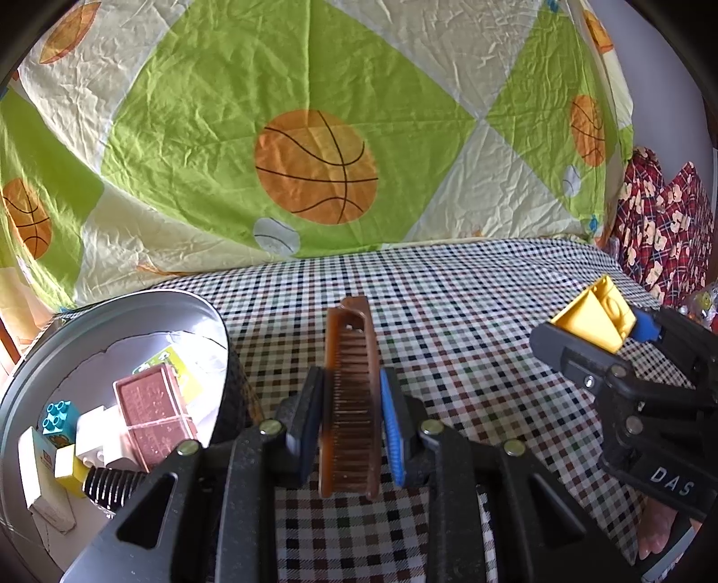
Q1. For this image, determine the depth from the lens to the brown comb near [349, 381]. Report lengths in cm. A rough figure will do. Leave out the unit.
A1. 12

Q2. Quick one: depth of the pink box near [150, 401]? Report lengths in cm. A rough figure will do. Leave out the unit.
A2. 12

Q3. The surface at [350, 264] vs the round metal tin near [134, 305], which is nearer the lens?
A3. round metal tin near [134, 305]

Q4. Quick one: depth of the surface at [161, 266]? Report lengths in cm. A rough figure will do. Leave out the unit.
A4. 34

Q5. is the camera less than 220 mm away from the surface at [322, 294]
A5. no

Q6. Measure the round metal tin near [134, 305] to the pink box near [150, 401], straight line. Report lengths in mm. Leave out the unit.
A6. 142

